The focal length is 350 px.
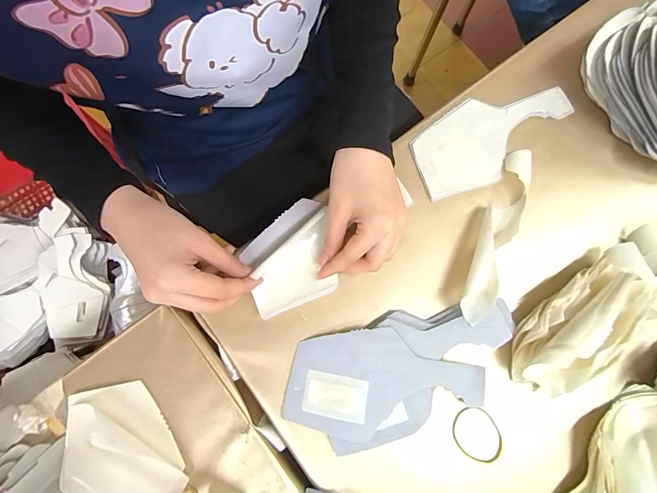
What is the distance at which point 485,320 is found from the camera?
31.5 cm

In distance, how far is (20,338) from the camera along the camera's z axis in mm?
605

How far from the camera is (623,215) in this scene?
0.347 metres

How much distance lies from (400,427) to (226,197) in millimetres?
334

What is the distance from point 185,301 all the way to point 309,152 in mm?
267

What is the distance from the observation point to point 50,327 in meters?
0.584

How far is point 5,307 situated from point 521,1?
1.095 meters

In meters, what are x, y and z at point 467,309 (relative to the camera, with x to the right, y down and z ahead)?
(0.125, 0.057, 0.313)

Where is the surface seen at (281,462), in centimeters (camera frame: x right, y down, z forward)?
(-4.1, 19.1, 30.8)

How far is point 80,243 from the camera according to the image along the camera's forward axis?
0.622 meters

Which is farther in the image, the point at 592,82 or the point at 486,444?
the point at 592,82

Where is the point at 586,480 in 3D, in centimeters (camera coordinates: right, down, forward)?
(21.3, 19.3, 28.7)

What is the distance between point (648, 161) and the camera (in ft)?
1.155

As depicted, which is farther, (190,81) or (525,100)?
(525,100)

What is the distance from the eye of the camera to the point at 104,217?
289 mm

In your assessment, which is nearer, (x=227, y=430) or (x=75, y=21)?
(x=75, y=21)

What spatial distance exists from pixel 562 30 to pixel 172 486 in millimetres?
606

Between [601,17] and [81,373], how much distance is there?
65.0cm

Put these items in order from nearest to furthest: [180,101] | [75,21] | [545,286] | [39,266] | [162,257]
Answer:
[75,21] < [162,257] < [180,101] < [545,286] < [39,266]

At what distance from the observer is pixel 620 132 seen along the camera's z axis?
35.6cm

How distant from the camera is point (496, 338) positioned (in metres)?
0.313

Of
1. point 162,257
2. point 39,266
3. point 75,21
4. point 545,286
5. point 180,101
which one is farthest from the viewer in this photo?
point 39,266

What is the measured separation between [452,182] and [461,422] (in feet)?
0.749
